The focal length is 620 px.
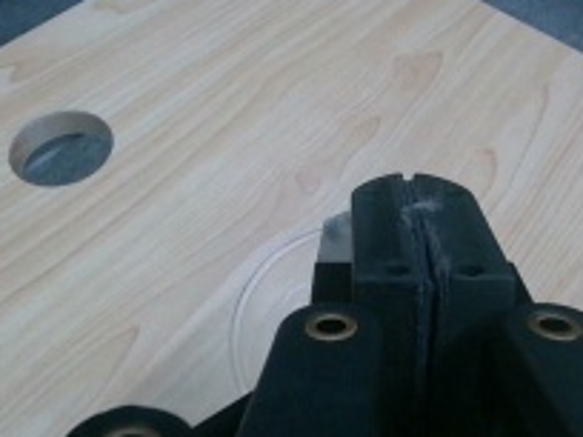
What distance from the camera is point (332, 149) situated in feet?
1.059

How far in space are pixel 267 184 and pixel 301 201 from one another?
20 millimetres

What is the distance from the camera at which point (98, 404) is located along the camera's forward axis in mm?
249

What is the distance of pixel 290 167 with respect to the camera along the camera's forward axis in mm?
316

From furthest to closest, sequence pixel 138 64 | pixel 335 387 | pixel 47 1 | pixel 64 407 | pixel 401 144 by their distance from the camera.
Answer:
pixel 47 1
pixel 138 64
pixel 401 144
pixel 64 407
pixel 335 387

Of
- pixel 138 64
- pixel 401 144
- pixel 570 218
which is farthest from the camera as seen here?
pixel 138 64

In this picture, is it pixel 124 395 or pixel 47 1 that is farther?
pixel 47 1

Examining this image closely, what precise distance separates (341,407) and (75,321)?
0.757 ft

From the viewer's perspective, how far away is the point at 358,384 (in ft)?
0.210

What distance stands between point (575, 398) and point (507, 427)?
1.7 cm

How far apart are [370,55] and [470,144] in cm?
8.5

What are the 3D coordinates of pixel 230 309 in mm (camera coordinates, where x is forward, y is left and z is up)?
(271, 26, -39)

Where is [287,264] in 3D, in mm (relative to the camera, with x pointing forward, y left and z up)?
(284, 1, -21)

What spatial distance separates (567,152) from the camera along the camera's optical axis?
12.59 inches

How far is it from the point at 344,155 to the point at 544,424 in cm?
26.5

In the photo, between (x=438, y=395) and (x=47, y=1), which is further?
(x=47, y=1)

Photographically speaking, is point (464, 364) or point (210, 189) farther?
point (210, 189)

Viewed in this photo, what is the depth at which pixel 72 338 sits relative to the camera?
266 mm

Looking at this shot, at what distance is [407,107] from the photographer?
340 mm

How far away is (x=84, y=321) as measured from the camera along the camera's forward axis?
0.885ft

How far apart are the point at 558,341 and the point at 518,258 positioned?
227 mm

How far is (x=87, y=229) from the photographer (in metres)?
0.296

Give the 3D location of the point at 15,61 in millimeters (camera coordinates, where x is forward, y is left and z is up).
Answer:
(360, 153, 88)
